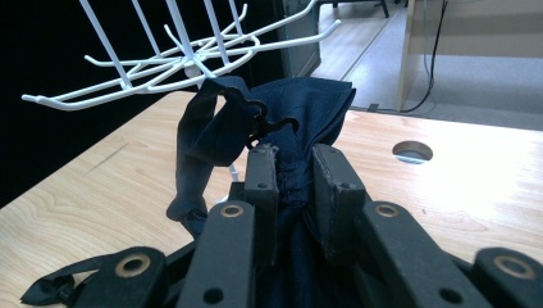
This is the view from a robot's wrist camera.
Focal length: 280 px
Compare the depth of point <433, 46> and point <58, 289>; which is closer to the camera?
Answer:
Point <58, 289>.
between point <471, 75> and point <351, 48> which is further from camera
Answer:
Point <351, 48>.
closer one? point <523, 22> / point <250, 130>
Answer:
Point <250, 130>.
